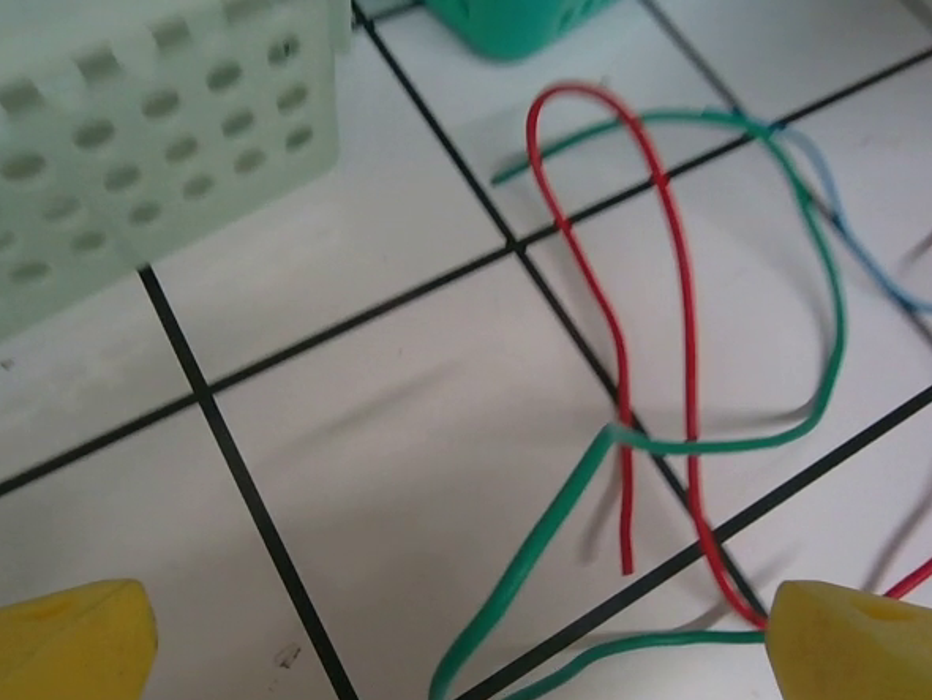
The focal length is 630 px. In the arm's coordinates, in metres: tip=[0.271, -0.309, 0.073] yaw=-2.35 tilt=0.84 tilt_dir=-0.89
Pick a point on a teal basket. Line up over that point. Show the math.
Teal basket: at (506, 30)
Spot straight below the gripper: (429, 616)
Error right in the image ≈ 0.019 m
Error up in the image ≈ 0.170 m
Image right, in the arm's axes = (cos(yaw), sin(yaw)) = (cos(-2.35), sin(-2.35)) = (-0.703, -0.711)
Image up, in the arm's axes = (-sin(yaw), cos(yaw)) = (0.711, -0.703)
Move = error right × image right + error up × image up = 0.019 × (-0.703, -0.711) + 0.170 × (0.711, -0.703) = (0.108, -0.133) m
New position = tip + move = (0.271, -0.309) + (0.108, -0.133) = (0.379, -0.442) m
Distance to move = √(0.108² + (-0.133)²) = 0.171 m
Lined up to begin with (within 0.02 m)? 0.171 ≥ 0.02, so no
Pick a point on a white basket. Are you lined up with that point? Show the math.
White basket: at (119, 127)
Spot straight below the gripper: (429, 616)
Error right in the image ≈ -0.069 m
Error up in the image ≈ 0.093 m
Image right, in the arm's axes = (cos(yaw), sin(yaw)) = (cos(-2.35), sin(-2.35)) = (-0.703, -0.711)
Image up, in the arm's axes = (-sin(yaw), cos(yaw)) = (0.711, -0.703)
Move = error right × image right + error up × image up = -0.069 × (-0.703, -0.711) + 0.093 × (0.711, -0.703) = (0.115, -0.016) m
New position = tip + move = (0.271, -0.309) + (0.115, -0.016) = (0.386, -0.325) m
Distance to move = √(0.115² + (-0.016)²) = 0.116 m
Lined up (within 0.02 m)? 0.116 ≥ 0.02, so no
